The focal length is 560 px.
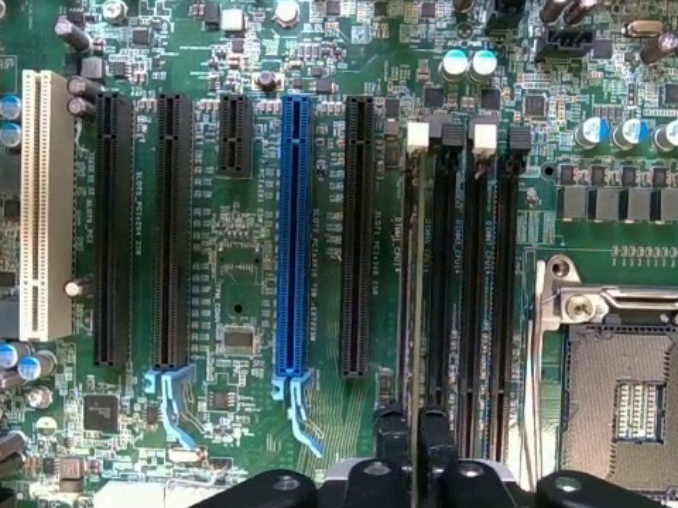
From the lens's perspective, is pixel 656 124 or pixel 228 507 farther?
pixel 656 124

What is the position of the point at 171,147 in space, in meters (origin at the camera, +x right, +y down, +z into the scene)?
(-0.054, -0.035, 0.184)

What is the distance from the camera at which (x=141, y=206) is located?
19.1 centimetres

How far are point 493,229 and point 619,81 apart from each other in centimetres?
6.4

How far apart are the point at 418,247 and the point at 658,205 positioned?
0.078m

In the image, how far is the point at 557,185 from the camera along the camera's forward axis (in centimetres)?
18.1

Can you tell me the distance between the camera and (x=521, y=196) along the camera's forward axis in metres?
0.182

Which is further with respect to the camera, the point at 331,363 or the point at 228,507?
the point at 331,363

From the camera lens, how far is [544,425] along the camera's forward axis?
0.180m

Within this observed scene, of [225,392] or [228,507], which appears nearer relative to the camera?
[228,507]

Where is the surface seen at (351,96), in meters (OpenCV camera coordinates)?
(0.004, -0.050, 0.178)

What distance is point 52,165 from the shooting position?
180 mm

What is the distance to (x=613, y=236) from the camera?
0.179 m

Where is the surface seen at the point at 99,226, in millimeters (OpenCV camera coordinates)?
(-77, -9, 184)

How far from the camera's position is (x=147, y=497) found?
18.4cm

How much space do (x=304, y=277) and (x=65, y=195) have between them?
0.272 feet

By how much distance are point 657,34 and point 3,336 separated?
0.785ft

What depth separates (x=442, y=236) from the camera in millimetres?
181

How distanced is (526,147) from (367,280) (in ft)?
0.209

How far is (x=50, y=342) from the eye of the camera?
0.634ft

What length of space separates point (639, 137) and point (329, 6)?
10.9cm
